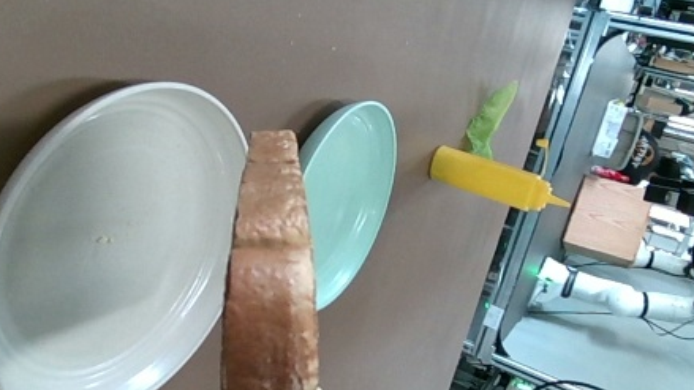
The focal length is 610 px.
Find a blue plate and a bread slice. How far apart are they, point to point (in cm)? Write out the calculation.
Blue plate: pixel (348, 158), depth ≈ 56.9 cm
Bread slice: pixel (271, 329), depth ≈ 11.6 cm
Difference in the image plane ≈ 10.5 cm
Depth difference = 56.9 - 11.6 = 45.3 cm
Distance = √(difference in the image plane² + depth difference²) = √(10.5² + 45.3²) = 46.5 cm
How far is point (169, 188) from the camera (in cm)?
37.4
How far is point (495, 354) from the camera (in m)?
2.219
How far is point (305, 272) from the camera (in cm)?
12.5
